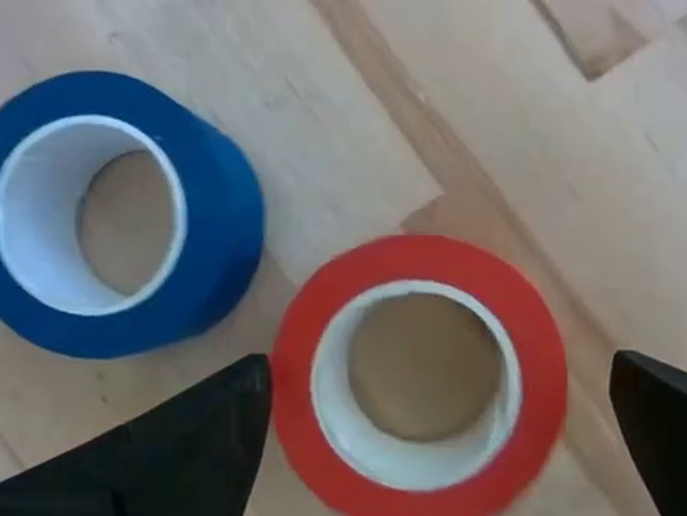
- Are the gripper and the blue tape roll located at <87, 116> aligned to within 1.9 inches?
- no
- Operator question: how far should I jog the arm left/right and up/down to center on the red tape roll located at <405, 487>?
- 0.4 inches left; 0.9 inches down
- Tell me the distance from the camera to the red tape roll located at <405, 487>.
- 4.4 inches
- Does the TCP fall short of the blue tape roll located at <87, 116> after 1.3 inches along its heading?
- no
